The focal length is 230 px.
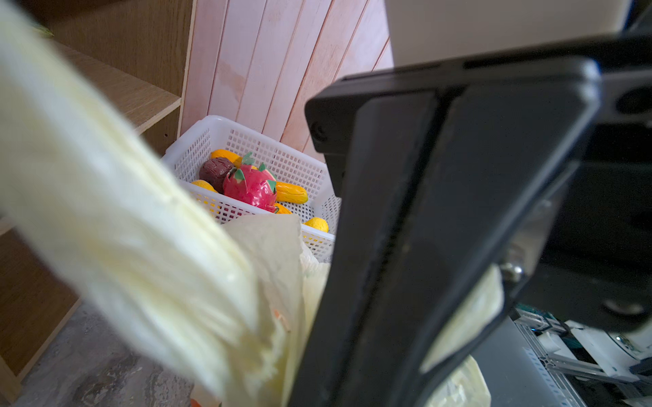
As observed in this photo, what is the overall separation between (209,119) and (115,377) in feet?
1.38

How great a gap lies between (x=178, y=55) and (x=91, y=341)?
0.34 metres

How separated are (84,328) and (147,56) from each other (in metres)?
0.33

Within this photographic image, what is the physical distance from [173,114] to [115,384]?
33.5 cm

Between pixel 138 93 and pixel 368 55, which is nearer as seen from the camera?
pixel 138 93

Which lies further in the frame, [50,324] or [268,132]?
[268,132]

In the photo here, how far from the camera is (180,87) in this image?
0.34 metres

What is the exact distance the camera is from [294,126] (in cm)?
60.5

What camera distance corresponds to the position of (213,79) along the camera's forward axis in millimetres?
533

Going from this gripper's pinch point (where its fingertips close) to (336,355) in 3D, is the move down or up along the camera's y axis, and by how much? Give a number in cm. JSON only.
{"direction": "up", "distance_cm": 2.6}

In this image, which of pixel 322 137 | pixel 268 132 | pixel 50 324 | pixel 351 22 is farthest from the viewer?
pixel 268 132

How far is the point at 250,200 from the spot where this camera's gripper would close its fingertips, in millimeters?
336

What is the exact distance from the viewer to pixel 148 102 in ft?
0.99

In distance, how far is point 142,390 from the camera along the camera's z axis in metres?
0.24

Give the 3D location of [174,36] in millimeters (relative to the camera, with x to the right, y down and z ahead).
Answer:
(-193, -218, 305)

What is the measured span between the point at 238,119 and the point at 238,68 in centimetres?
11.0

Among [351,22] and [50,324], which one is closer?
[50,324]

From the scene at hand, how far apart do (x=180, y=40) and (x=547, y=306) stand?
0.42m

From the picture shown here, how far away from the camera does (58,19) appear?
28.7 cm

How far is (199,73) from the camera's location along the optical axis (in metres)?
0.53

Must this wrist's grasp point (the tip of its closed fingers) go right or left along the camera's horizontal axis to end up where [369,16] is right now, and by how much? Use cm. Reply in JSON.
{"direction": "right", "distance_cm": 10.9}

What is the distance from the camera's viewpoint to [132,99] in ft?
0.95

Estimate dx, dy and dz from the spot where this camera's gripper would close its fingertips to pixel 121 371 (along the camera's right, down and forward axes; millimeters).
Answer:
(-208, 109, 147)

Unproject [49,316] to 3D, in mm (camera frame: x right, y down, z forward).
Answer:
(-274, 101, 231)

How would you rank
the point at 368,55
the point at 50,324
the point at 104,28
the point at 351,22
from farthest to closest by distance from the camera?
the point at 368,55, the point at 351,22, the point at 104,28, the point at 50,324

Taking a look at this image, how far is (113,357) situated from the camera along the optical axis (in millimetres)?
245

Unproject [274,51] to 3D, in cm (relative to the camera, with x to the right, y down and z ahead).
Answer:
(-10.0, -33.1, 51.0)
